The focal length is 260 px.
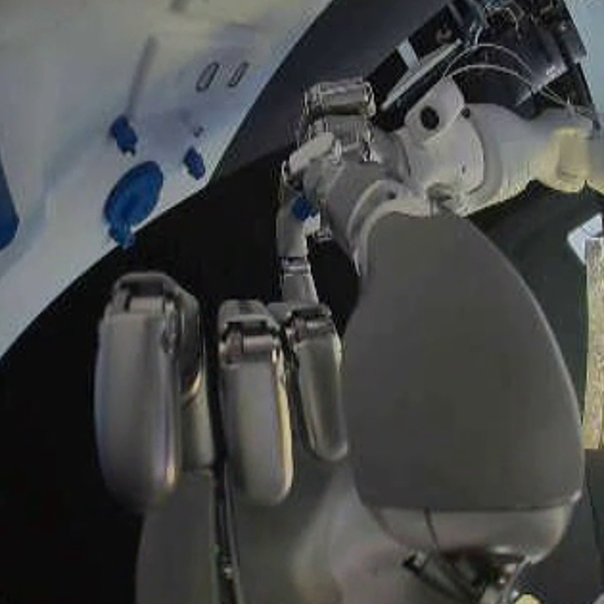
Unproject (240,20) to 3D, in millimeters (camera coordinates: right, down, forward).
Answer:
(-50, -150, 135)

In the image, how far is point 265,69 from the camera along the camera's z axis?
22.3 centimetres

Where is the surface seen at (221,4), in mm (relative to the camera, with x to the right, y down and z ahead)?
(-56, -137, 112)

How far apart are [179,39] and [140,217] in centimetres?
14.6

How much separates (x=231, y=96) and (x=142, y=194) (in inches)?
4.37

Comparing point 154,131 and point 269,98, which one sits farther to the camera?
point 269,98

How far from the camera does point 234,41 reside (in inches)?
5.95

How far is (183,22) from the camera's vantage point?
0.105 meters

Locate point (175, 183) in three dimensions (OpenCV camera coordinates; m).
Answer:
(-0.154, -0.108, 0.281)

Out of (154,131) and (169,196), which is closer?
(154,131)

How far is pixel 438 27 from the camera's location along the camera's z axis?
96.1 centimetres

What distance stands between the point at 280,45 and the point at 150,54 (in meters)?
0.138

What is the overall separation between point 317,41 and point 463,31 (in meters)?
1.384

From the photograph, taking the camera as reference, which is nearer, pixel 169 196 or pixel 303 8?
pixel 303 8

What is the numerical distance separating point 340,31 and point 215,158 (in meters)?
0.211

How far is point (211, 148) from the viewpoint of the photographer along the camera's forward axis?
291 millimetres

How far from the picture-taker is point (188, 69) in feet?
0.473

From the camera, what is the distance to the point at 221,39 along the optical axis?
14.0 centimetres

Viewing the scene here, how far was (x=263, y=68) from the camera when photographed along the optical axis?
0.218 metres

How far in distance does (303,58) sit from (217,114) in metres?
0.123

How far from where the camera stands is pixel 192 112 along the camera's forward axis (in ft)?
0.633
